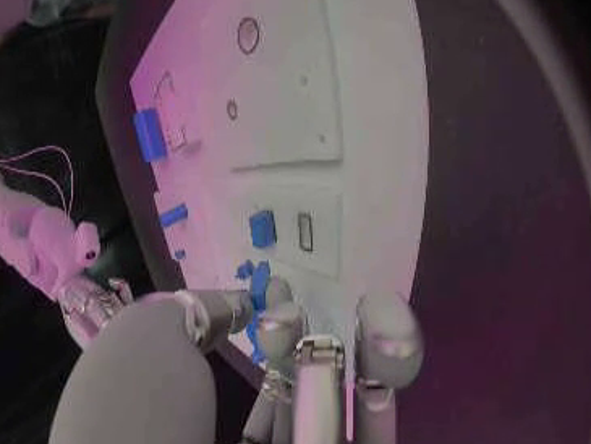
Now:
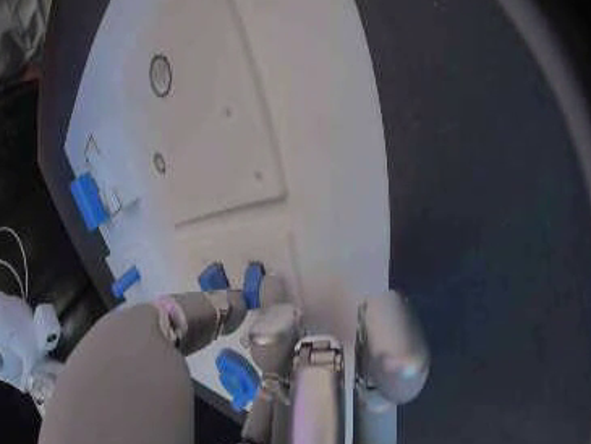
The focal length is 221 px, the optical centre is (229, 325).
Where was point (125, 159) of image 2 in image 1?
[197, 101]
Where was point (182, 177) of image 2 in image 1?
[251, 127]
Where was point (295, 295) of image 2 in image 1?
[335, 255]
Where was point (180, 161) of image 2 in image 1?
[252, 112]
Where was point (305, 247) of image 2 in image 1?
[349, 212]
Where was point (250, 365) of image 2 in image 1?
hidden
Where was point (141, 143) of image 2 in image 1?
[217, 89]
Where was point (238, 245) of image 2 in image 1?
[290, 198]
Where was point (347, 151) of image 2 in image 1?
[396, 139]
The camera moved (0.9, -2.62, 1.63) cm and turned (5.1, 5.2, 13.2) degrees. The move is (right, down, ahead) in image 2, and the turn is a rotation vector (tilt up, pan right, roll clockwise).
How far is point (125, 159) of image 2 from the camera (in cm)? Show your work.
Same point in image 1: (197, 101)
Lens distortion: too large to triangulate
Depth ≈ 16.5 cm
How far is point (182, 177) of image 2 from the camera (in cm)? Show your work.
Same point in image 1: (251, 127)
Lens distortion: too large to triangulate
Depth ≈ 13.6 cm
